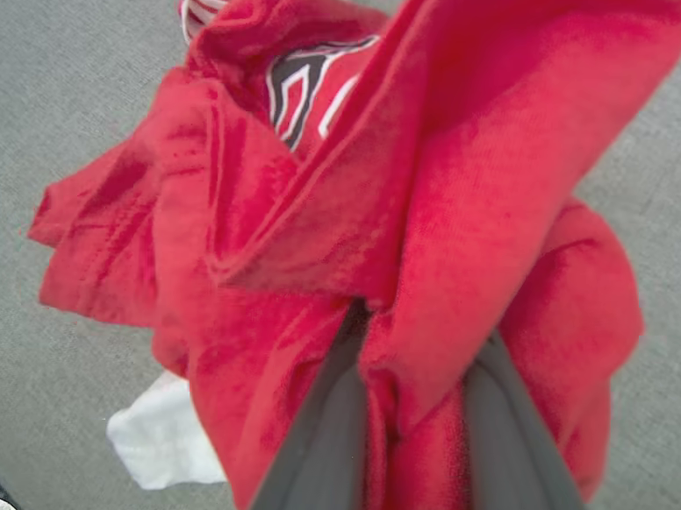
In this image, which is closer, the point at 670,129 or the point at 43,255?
the point at 670,129

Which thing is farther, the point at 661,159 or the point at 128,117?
the point at 128,117

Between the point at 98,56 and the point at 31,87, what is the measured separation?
0.037 m

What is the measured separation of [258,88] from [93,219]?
83 mm

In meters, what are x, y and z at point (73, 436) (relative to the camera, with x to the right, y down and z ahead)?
(-0.109, 0.075, 0.192)

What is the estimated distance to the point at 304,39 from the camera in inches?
5.57

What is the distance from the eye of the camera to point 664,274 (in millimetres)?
155

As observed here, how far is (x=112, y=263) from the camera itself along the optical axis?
171mm

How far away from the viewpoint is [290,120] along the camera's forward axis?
0.415ft

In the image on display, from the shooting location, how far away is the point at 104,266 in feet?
0.557

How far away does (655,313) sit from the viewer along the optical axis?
153mm

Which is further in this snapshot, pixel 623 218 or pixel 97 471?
pixel 97 471

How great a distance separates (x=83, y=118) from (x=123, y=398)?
0.427 ft

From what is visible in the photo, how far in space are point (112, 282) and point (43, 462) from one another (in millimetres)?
90

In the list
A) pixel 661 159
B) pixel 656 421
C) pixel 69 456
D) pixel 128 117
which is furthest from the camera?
pixel 128 117

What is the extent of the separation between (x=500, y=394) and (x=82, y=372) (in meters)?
0.186

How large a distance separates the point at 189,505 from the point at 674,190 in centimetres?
23.6

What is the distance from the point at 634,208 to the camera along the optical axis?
0.536 ft

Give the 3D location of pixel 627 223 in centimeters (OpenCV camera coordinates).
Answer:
(12.0, -1.4, 16.3)

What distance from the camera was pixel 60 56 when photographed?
0.759 ft

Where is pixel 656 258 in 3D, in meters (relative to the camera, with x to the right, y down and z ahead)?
(0.130, 0.002, 0.157)

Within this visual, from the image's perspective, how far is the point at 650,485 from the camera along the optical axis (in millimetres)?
139

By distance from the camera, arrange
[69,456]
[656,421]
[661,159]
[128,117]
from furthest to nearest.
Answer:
1. [128,117]
2. [69,456]
3. [661,159]
4. [656,421]
